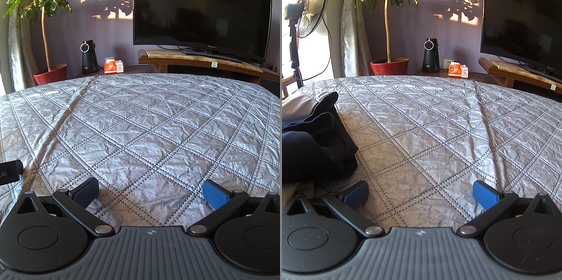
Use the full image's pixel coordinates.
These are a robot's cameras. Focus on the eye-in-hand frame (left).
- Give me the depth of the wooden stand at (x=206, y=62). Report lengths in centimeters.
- 81.9 cm.
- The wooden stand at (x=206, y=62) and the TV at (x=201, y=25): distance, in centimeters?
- 29.0 cm.
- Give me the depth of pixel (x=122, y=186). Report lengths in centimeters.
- 14.6 cm.
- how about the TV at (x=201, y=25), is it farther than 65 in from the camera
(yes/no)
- No.
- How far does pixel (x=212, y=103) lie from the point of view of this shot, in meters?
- 0.296 m.
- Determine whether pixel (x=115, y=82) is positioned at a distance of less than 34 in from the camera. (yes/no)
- Yes.
